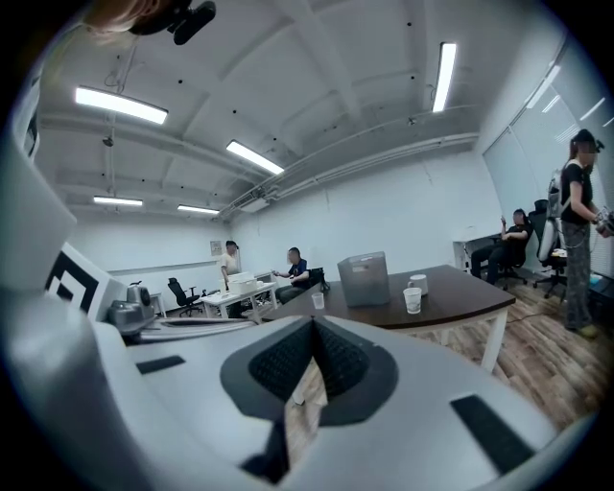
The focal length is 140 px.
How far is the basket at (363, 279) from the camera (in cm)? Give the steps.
Physical size ≈ 23.1 cm
Edges: (341, 284), (388, 277)
Size in the image = √((388 − 341)² + (284 − 277)²) = 48 px
Distance from the camera = focal length × physical size / size in the image = 140 × 23.1 / 48 = 67.4 cm
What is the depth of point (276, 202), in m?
4.401
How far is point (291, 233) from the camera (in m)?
4.143
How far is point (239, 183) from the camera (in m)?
3.764
